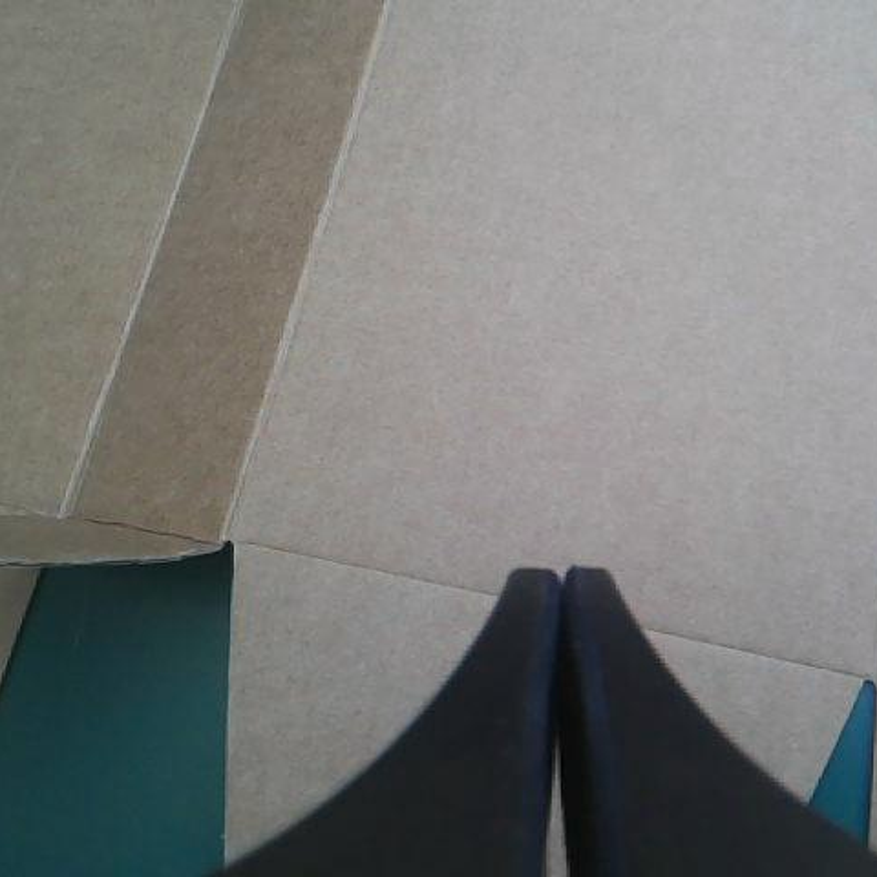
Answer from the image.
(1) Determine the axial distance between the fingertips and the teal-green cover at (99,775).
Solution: 10.6 cm more.
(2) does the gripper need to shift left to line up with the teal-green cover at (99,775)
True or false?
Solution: true
